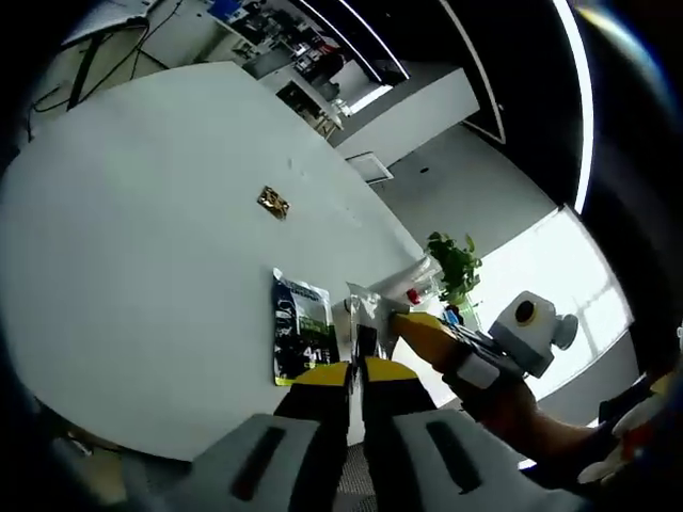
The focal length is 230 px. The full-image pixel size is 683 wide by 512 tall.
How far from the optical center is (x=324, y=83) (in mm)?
2740

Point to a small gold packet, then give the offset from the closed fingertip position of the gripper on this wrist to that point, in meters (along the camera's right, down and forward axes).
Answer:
[272,202], offset (-0.132, -0.149, 0.268)

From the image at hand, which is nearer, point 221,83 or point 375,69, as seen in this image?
point 221,83

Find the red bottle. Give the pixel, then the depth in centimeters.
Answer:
(413,294), 34.6 centimeters

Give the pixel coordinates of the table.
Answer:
(128, 235)

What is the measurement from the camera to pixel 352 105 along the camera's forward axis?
477.0cm

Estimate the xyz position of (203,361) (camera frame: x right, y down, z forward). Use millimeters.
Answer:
(-132, 98, 161)

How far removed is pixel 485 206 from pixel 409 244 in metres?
1.883

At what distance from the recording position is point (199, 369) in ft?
0.502

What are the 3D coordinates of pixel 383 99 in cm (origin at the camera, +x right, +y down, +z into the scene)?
(51.8, -212.0, 250.5)

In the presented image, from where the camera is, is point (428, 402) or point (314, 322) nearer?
point (428, 402)

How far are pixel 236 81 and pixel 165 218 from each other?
687mm

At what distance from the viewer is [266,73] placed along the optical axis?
1.303 metres

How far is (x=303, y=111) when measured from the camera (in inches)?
109.72

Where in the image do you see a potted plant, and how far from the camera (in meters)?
(453,265), 0.973 meters

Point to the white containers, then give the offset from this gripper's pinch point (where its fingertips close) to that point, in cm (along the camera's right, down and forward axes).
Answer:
(366, 308), offset (1.6, -1.5, 2.1)

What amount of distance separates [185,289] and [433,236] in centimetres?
108.7

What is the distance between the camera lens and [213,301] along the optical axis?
206 mm

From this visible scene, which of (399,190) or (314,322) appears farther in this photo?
(399,190)

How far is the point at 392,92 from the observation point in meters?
2.472

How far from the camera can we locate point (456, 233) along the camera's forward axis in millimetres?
2616

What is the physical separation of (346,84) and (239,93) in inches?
217.34
